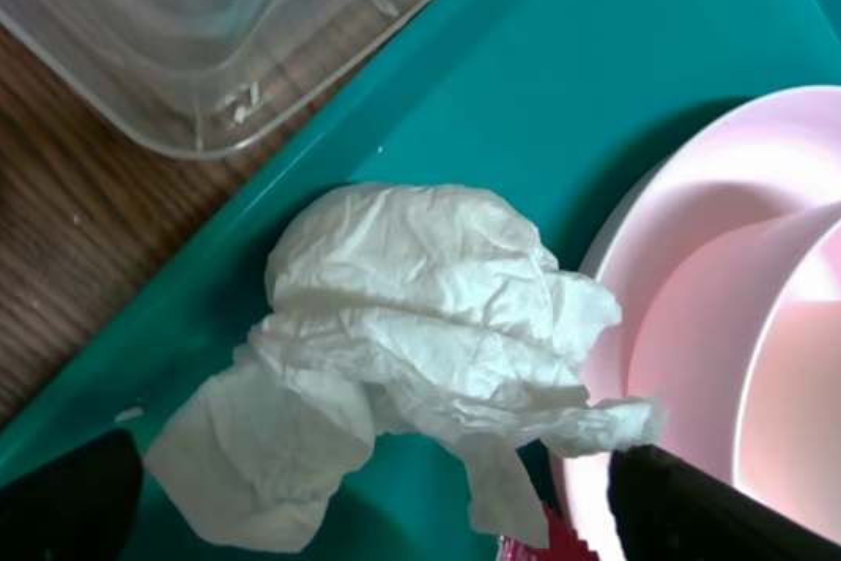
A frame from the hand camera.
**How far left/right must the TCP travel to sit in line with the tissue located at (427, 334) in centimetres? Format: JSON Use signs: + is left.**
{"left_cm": -1.0}

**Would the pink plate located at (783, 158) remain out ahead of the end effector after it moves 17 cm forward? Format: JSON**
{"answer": false}

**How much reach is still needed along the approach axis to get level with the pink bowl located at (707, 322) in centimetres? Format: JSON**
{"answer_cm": 3.6}

